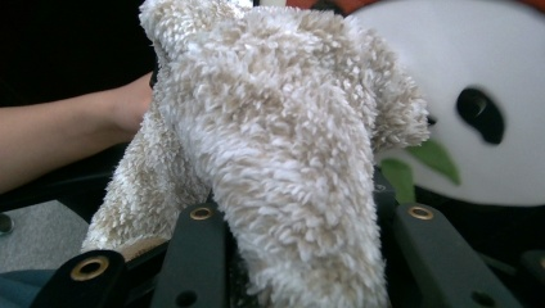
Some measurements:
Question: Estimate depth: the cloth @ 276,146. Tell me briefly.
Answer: Somewhere near 68 millimetres.

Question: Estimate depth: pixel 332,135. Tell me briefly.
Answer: Somewhere near 71 millimetres.

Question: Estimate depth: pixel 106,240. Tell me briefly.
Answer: Somewhere near 98 millimetres.

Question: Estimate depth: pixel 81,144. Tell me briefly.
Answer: Somewhere near 289 millimetres.

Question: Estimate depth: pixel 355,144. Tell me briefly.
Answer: Somewhere near 73 millimetres.

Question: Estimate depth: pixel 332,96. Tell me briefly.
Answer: Somewhere near 76 millimetres.

